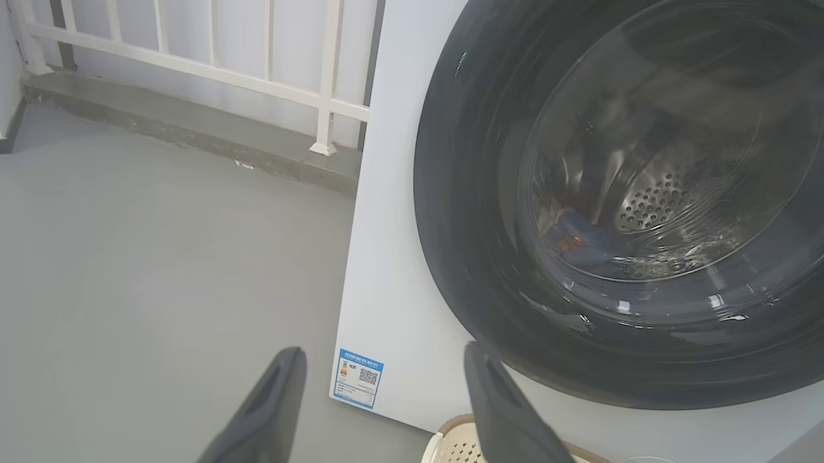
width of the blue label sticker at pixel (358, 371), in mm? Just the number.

62

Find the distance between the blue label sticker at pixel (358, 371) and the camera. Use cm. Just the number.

55.4

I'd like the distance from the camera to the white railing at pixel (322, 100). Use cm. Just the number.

108.0

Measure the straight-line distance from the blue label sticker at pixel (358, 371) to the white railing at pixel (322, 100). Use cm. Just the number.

83.4

